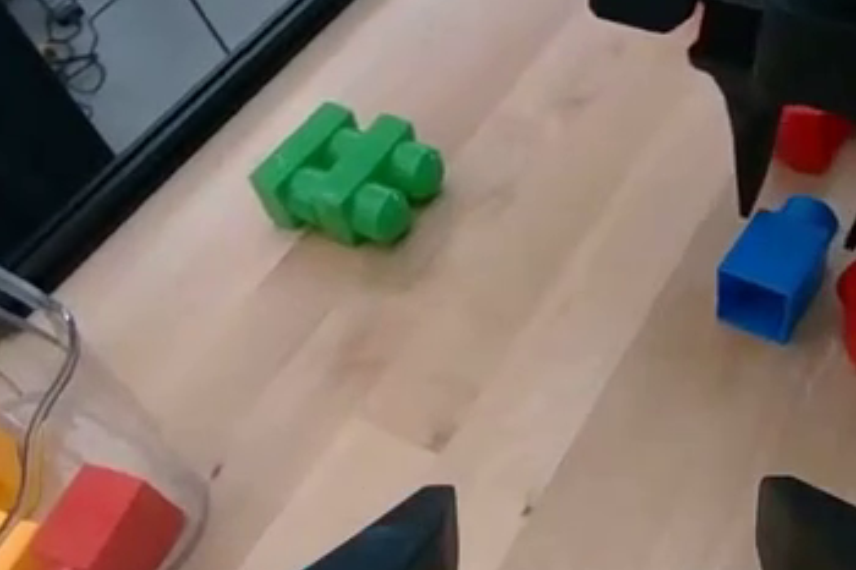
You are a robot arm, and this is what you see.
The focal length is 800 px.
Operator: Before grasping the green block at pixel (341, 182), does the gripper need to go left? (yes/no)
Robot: Yes
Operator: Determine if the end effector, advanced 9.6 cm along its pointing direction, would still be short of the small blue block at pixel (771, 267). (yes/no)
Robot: Yes
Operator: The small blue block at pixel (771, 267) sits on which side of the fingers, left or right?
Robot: Right
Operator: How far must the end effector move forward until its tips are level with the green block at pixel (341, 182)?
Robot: 30.2 cm
